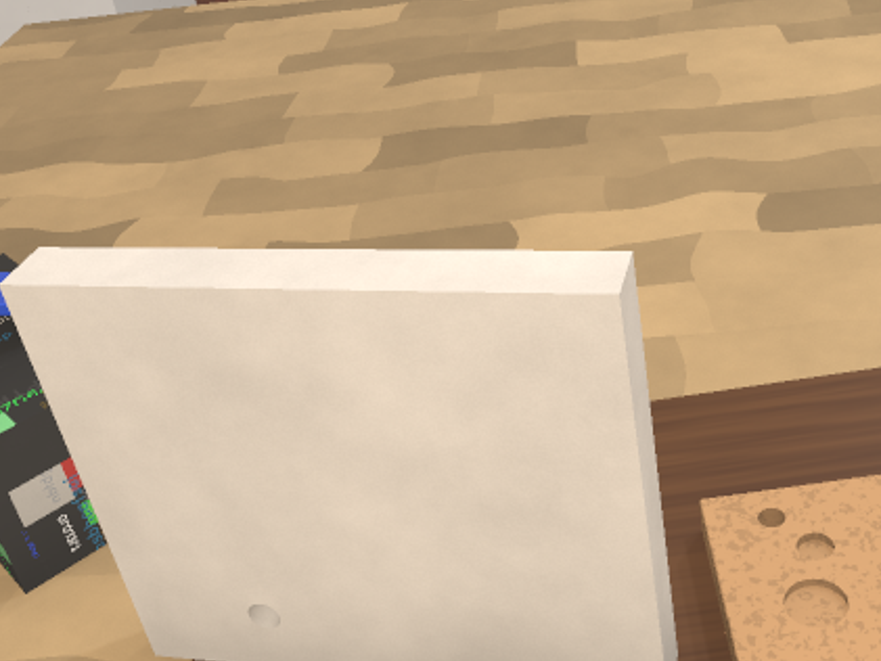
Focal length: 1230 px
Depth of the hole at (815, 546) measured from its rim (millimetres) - 4 mm
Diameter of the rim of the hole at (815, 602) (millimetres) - 21 mm
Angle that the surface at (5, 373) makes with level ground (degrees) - 0°
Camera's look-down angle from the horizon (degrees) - 34°
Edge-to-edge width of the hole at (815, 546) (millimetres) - 13 mm
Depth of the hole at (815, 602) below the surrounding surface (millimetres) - 3 mm
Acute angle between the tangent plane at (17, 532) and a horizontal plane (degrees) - 90°
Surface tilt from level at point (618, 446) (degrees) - 90°
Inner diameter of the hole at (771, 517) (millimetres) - 10 mm
